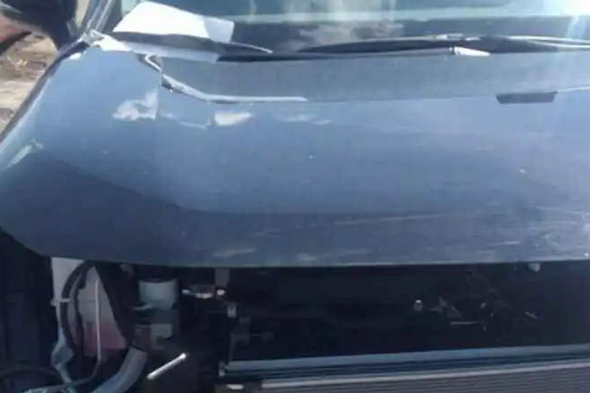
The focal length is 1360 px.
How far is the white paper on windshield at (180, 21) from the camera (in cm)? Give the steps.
Opposite edges: (122, 17), (234, 27)
Physical size ≈ 26.5 cm
Apparent size = √((234 - 122)² + (27 - 17)²) = 112 px
Depth = focal length × physical size / apparent size = 1360 × 26.5 / 112 = 321.8 cm
